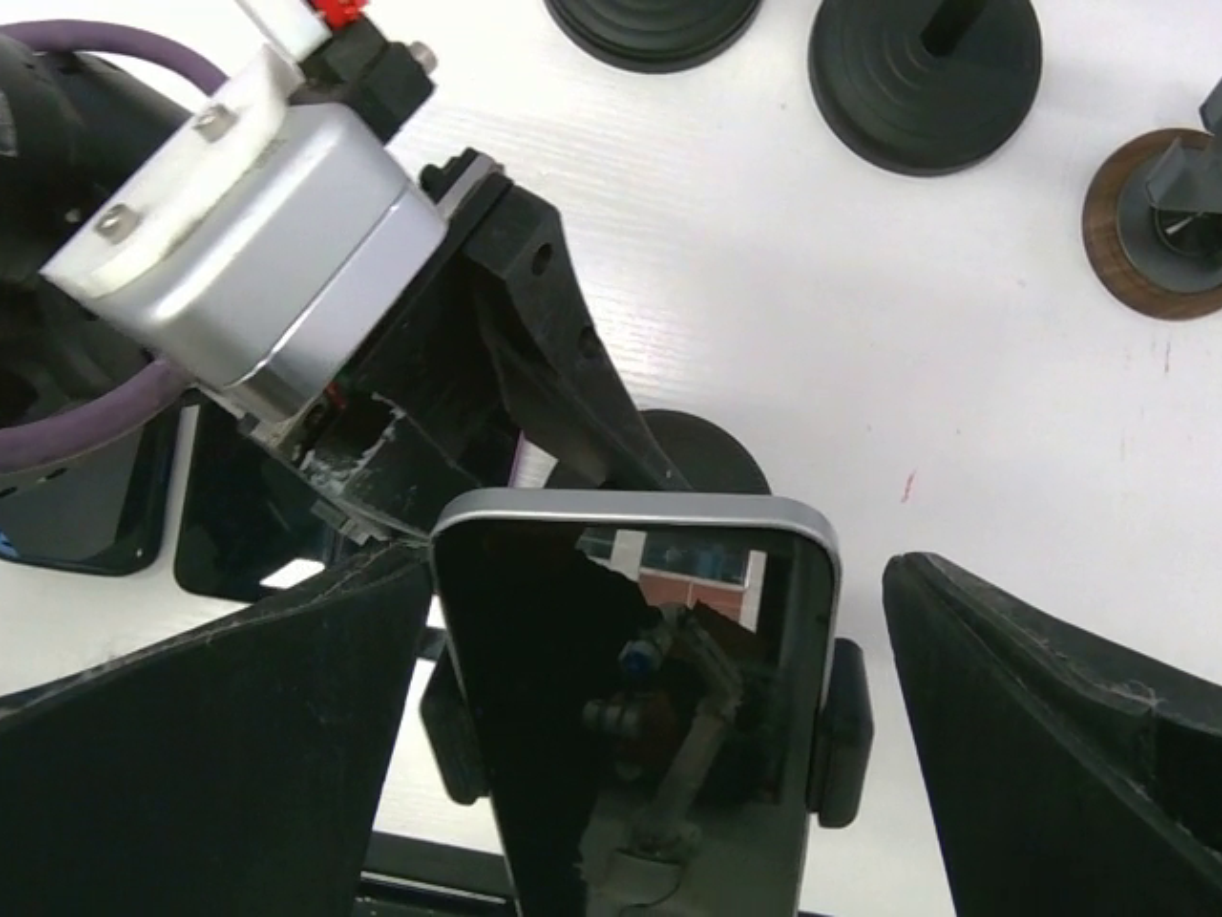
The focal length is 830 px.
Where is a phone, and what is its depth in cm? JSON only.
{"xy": [642, 602], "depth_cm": 14.4}
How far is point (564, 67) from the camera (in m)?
0.393
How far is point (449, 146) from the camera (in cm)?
39.0
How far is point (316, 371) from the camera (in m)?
0.120
